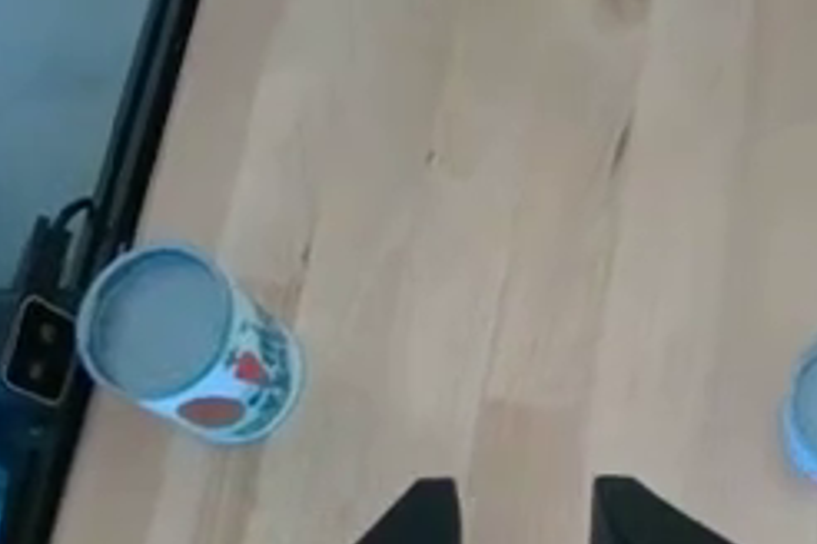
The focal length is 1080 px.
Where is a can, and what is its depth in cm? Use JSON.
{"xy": [184, 346], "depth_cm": 42.6}
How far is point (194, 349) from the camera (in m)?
0.424
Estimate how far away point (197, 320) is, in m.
0.427
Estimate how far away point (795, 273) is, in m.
0.451
